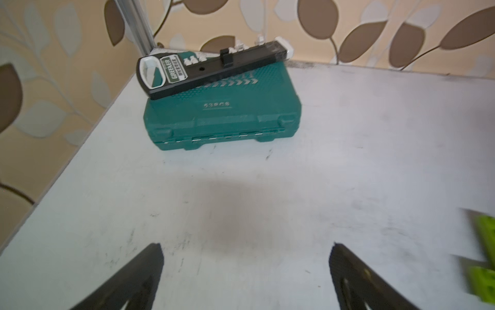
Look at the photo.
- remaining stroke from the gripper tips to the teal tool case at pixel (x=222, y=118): 20cm
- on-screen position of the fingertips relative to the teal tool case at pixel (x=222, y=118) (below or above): below
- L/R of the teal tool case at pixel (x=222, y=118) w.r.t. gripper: left
